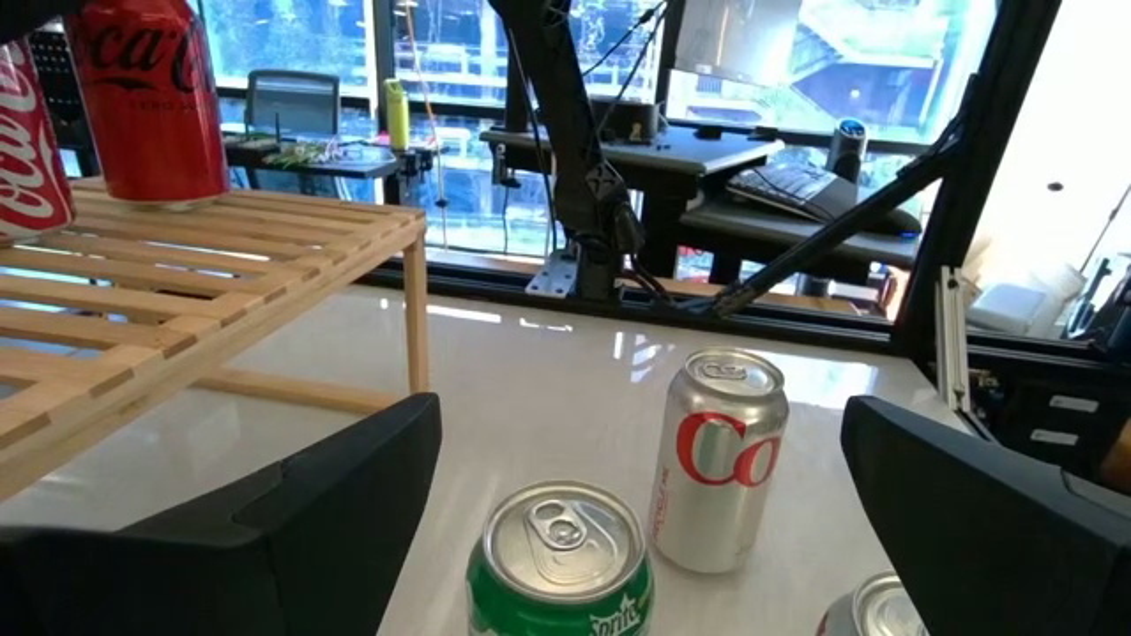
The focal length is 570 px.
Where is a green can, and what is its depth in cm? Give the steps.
Location: (562, 566)
Endpoints: (470, 558), (647, 558)
Apparent size = 647 - 470 = 177 px
Real size: about 5.8 cm
Depth = focal length * real size / apparent size = 570 * 5.8 / 177 = 18.7 cm
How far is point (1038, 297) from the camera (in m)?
1.116
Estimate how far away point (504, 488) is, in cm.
39.3
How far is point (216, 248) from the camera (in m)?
0.294
